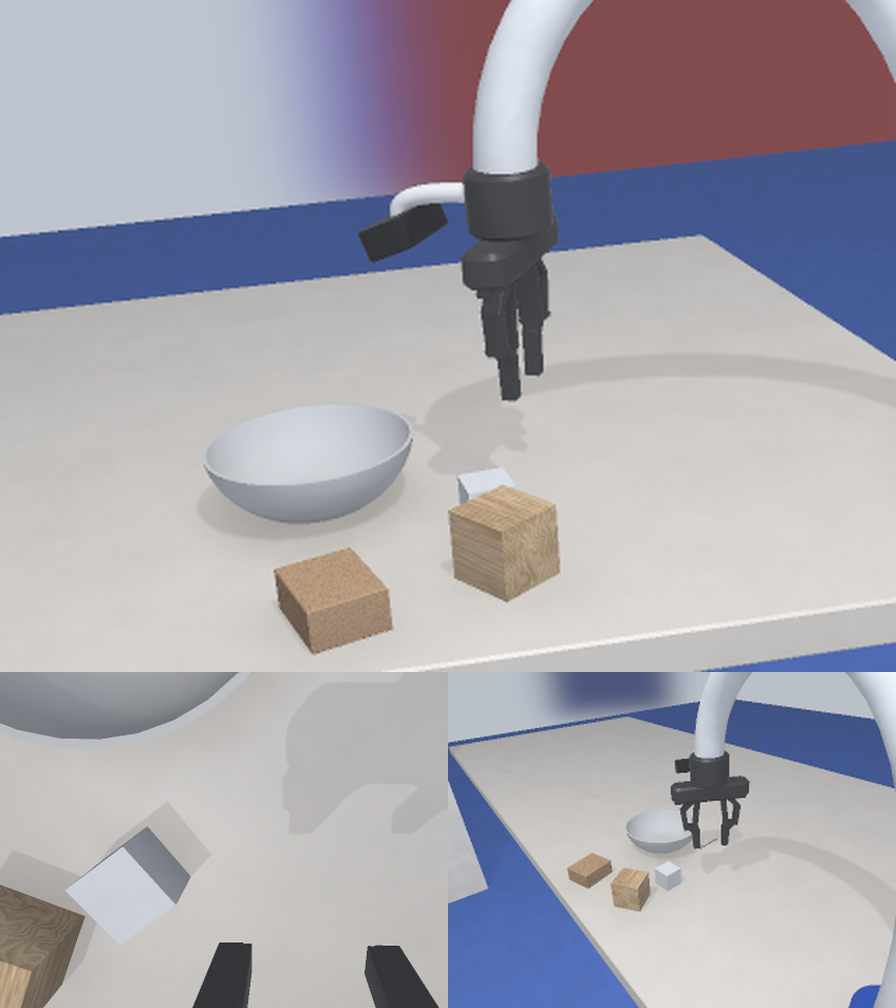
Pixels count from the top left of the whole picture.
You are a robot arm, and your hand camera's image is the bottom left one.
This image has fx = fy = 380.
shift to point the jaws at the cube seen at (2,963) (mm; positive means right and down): (-122, 18)
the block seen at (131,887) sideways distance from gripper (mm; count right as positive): -72
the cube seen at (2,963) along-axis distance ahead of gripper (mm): 23
